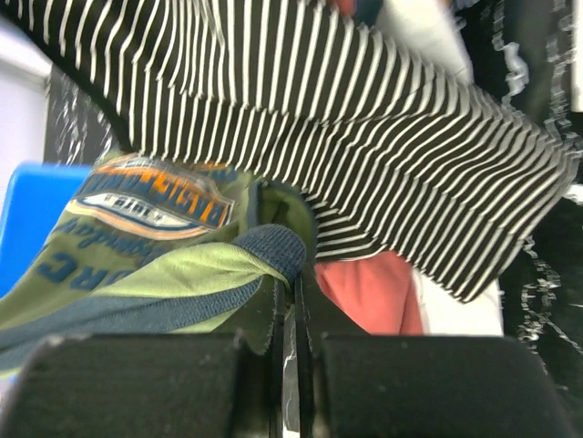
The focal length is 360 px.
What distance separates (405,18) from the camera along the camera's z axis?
0.743 ft

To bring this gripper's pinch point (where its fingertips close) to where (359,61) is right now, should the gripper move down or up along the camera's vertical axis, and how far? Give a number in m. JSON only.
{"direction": "up", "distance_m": 0.114}

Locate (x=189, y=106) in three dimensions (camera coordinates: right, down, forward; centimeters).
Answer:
(-8.6, -9.4, 28.7)

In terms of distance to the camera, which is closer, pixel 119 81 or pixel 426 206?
pixel 119 81

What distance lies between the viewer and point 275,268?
0.129m

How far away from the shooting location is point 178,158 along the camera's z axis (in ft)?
1.041

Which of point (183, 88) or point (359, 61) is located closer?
point (359, 61)

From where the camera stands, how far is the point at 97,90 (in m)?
0.263

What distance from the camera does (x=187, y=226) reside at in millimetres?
365

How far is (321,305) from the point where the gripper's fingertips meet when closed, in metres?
0.055

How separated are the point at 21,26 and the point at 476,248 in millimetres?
376

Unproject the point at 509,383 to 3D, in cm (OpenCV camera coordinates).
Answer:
(1.9, 1.4, 3.1)

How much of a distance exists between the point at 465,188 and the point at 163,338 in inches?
12.54

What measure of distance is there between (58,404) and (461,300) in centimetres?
34.4

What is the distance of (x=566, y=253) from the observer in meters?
0.298

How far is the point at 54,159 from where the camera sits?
0.770m

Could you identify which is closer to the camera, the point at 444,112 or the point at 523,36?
the point at 444,112

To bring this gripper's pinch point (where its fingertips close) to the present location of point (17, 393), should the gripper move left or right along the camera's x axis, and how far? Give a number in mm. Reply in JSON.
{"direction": "left", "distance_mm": 22}

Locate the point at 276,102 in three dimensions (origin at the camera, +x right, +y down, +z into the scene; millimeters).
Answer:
(-13, -82, 243)

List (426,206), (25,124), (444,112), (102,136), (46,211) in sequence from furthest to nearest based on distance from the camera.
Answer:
(25,124) → (102,136) → (46,211) → (426,206) → (444,112)

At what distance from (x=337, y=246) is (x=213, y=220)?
0.133 metres

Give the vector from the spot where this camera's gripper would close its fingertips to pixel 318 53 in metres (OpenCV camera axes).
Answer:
(0.015, -0.119, 0.059)

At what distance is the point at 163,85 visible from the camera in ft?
0.908

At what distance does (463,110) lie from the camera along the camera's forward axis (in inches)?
9.16

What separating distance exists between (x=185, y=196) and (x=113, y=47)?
0.517ft

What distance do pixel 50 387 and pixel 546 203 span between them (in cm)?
35.9

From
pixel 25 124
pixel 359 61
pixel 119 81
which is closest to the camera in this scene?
pixel 359 61
